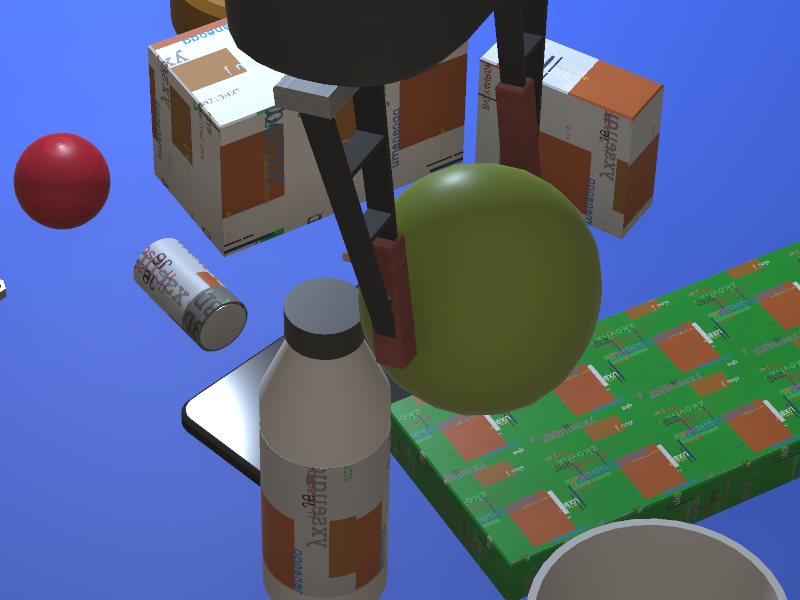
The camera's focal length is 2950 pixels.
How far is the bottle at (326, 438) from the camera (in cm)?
109.8
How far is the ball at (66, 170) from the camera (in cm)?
130.4
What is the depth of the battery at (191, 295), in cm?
128.8
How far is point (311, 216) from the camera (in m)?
1.322
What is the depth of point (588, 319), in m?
0.758
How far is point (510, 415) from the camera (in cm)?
120.8
